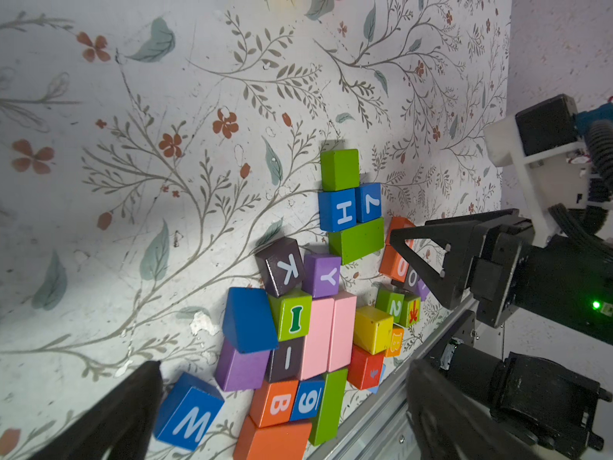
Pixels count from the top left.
viewer distance to the surface at (144,388)	7.7 cm.
the surface at (233,238) vs the surface at (426,109) farther	The surface at (426,109).
the surface at (276,141) ↔ the surface at (111,219) distance	11.4 cm.
depth of the surface at (597,79)	43.6 cm.
front-most of the surface at (276,141), the surface at (111,219)	The surface at (111,219).
range the surface at (233,238) to the surface at (597,79)	63.0 cm.
the surface at (291,241) camera depth	19.0 cm.
